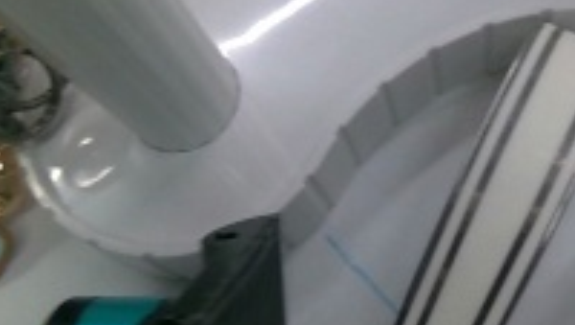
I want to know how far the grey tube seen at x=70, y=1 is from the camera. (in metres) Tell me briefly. Roughly 0.077 m.
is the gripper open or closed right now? can't tell from this view
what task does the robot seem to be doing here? not clear from this photo
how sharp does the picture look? blurry and low-res
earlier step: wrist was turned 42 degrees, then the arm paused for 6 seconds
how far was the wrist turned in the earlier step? 42 degrees
